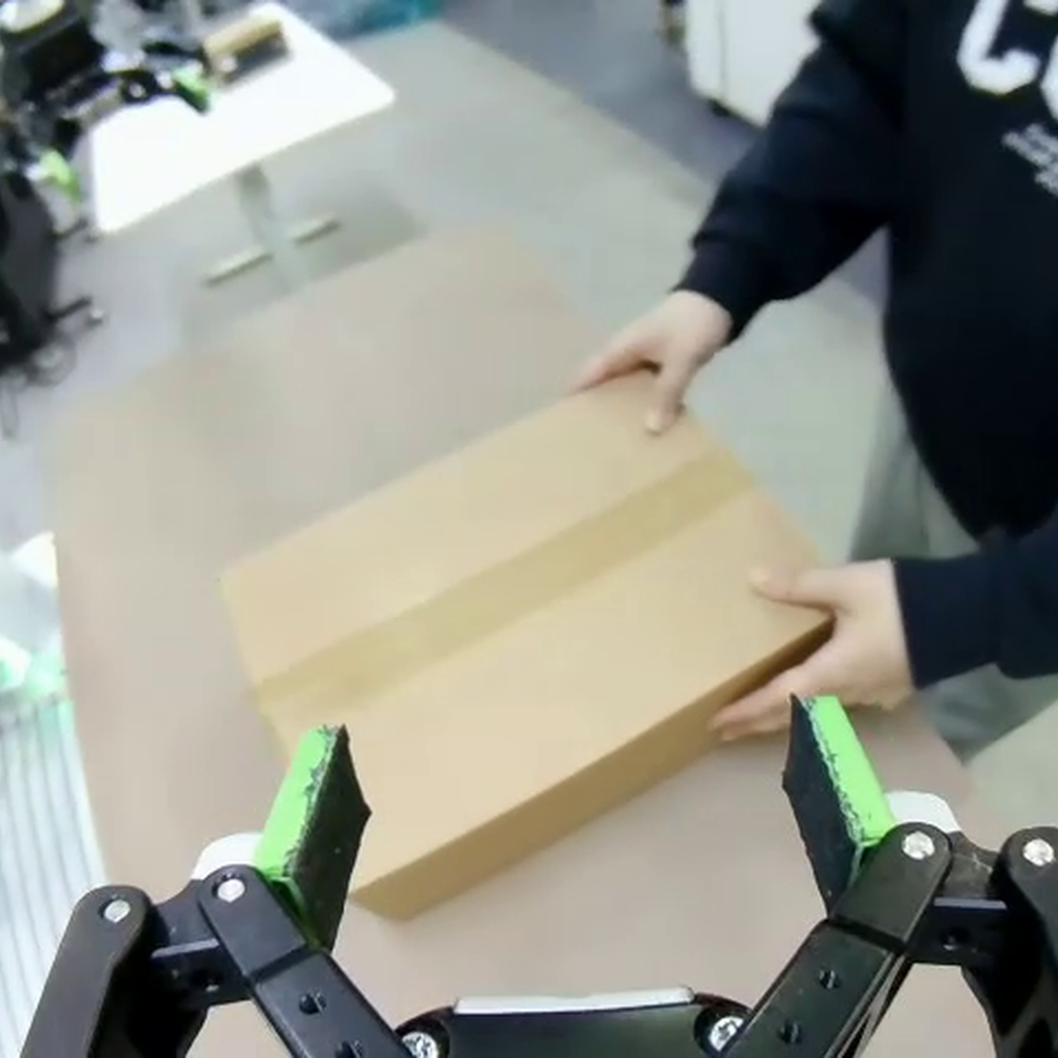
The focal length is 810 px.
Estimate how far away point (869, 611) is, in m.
0.42
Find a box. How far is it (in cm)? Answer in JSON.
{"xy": [505, 629], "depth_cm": 47.7}
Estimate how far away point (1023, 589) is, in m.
0.38
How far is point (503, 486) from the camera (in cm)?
53.9
